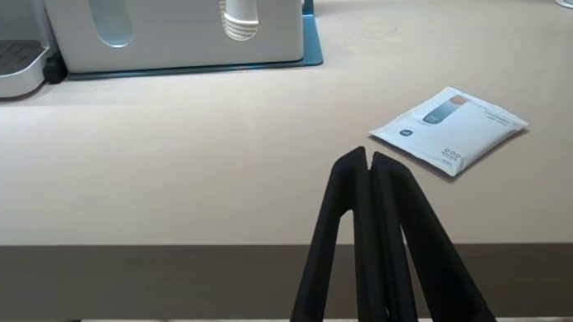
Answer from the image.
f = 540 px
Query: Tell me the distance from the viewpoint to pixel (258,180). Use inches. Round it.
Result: 18
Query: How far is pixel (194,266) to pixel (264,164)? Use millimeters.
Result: 116
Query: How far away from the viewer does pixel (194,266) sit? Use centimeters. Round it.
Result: 42
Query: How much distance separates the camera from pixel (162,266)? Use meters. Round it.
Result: 0.42
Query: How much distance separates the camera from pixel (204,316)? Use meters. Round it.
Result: 0.46
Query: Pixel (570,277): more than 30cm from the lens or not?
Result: yes
